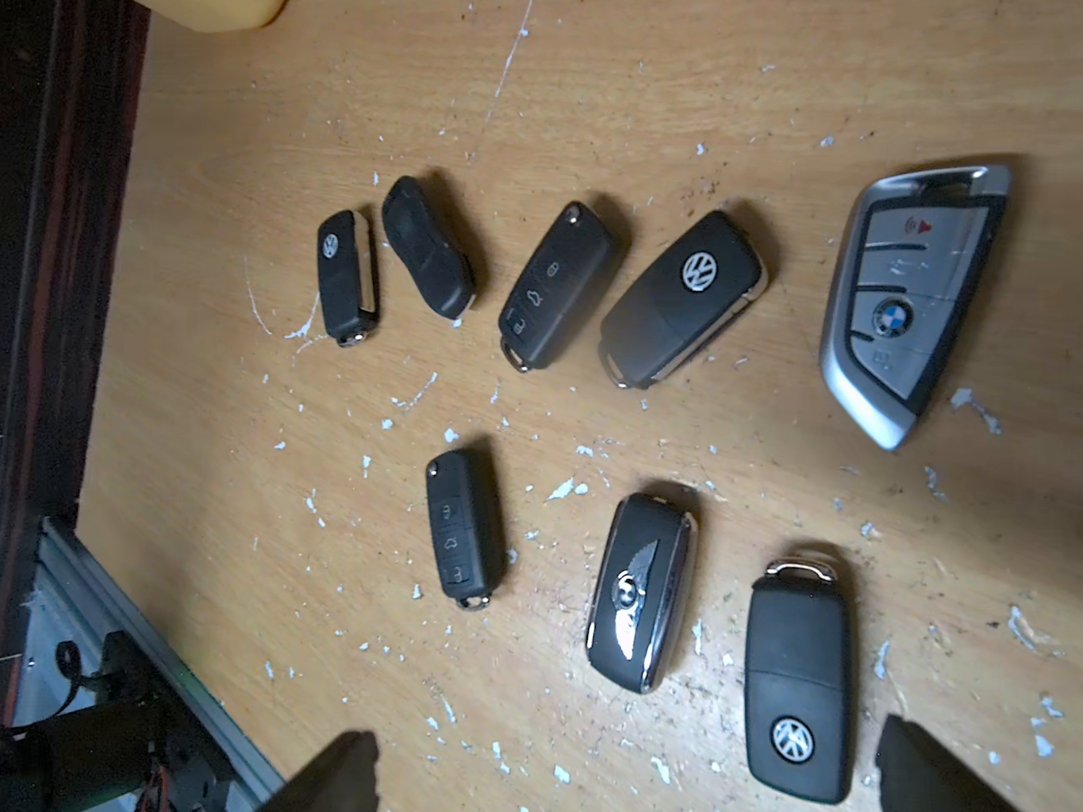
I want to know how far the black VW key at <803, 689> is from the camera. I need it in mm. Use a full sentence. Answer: The black VW key at <803, 689> is at a depth of 164 mm.
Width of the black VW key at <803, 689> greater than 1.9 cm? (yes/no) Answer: Yes
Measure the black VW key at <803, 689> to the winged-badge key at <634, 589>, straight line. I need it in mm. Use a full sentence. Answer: As the crow flies, the black VW key at <803, 689> to the winged-badge key at <634, 589> is 62 mm.
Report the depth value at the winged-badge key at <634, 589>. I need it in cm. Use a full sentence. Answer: The distance from the camera to the winged-badge key at <634, 589> is 19.2 cm.
